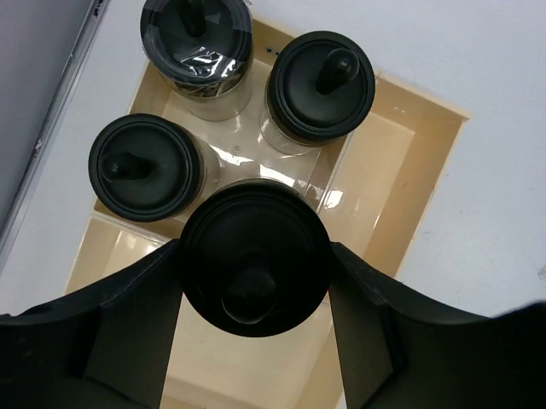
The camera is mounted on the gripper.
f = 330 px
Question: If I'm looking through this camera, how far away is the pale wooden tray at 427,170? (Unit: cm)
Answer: 26.1 cm

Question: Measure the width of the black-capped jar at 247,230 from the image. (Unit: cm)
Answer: 6.3 cm

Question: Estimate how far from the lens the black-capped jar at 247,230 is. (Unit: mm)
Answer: 127 mm

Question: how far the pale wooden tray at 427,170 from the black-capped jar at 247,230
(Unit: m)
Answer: 0.193 m

